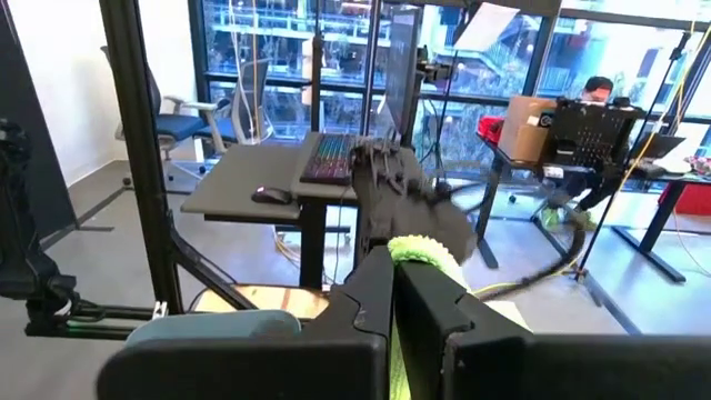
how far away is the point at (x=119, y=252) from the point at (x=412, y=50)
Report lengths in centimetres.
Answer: approx 228.3 centimetres
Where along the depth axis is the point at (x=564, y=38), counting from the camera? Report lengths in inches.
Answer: Estimated at 135.9 inches.
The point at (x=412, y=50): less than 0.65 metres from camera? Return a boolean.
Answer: False
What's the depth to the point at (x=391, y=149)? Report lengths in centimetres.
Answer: I'd say 52.7 centimetres.
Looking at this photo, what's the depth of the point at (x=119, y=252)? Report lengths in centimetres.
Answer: It's about 231.3 centimetres away.
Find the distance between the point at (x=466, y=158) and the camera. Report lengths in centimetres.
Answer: Its depth is about 378.1 centimetres.
